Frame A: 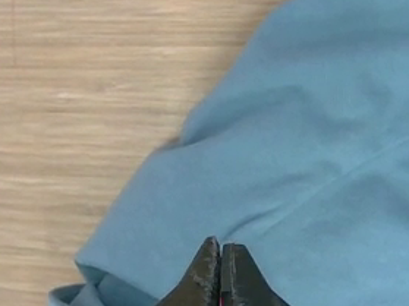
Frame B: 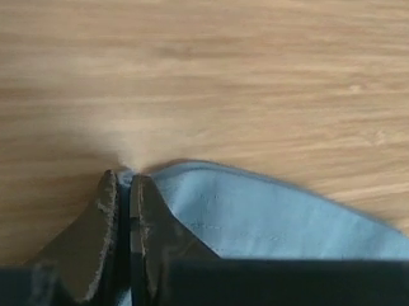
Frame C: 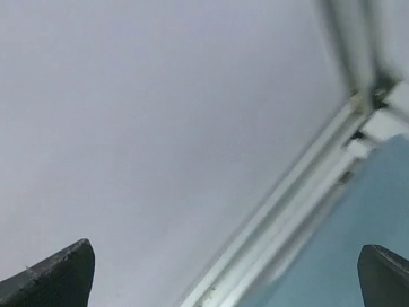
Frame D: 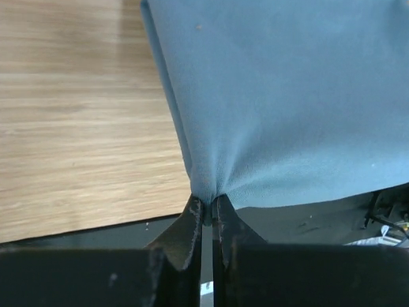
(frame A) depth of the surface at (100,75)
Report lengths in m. 0.303
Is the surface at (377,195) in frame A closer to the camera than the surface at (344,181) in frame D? no
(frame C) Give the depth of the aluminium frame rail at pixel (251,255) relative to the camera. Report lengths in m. 0.327
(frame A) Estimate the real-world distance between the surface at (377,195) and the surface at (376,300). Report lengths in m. 0.055
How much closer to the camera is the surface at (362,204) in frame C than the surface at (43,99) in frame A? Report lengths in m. 0.049
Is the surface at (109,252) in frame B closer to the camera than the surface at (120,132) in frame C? yes
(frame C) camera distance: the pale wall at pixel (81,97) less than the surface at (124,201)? yes
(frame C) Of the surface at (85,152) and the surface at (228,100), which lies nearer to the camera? surface at (85,152)
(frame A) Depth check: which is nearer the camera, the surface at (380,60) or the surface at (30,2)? surface at (380,60)
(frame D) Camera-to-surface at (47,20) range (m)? 0.206
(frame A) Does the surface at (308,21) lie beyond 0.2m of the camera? yes
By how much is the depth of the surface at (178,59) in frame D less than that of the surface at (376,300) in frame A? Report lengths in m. 0.096
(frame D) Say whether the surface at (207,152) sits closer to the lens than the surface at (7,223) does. yes
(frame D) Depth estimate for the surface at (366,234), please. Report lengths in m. 0.473
